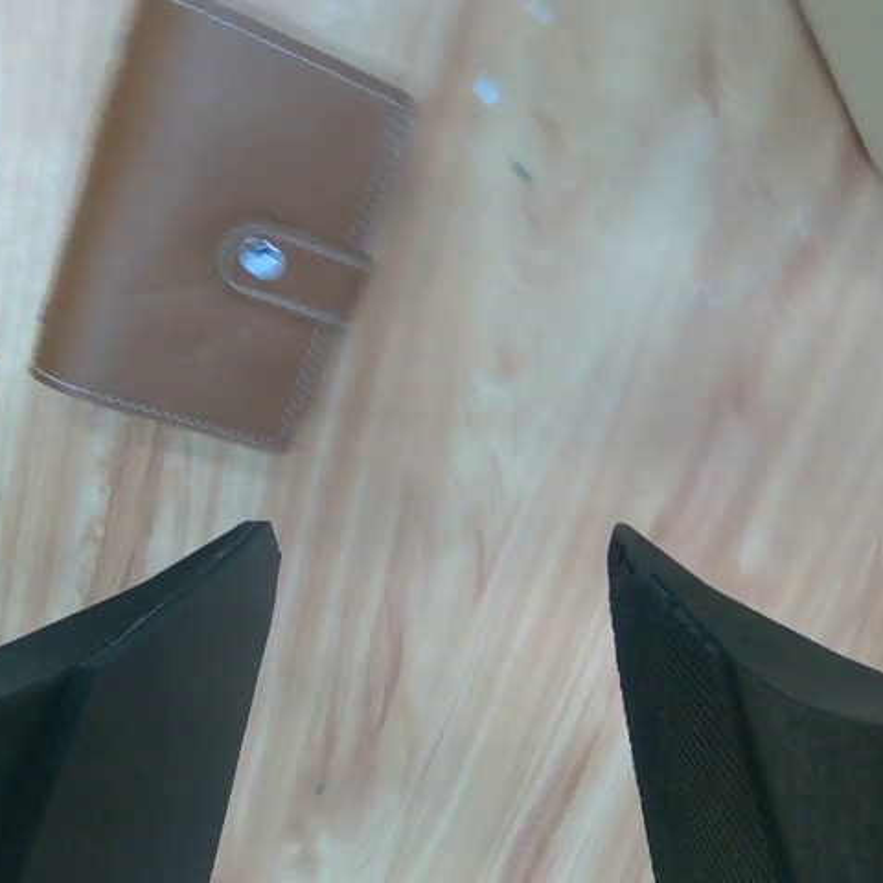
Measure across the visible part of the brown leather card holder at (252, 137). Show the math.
Physical span ≈ 7.4 cm
Opposite edges: (85, 182), (369, 267)
Span in pixels = √((369 − 85)² + (267 − 182)²) = 296 px
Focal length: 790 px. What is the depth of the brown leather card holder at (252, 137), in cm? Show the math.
Depth = focal length × physical span / span in pixels = 790 × 7.4 / 296 = 19.8 cm
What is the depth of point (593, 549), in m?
0.30
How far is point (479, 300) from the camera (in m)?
0.25
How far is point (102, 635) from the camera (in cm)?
9.0
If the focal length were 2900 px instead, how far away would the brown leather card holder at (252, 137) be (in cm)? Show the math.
Depth = focal length × physical span / span in pixels = 2900 × 7.4 / 296 = 72.5 cm
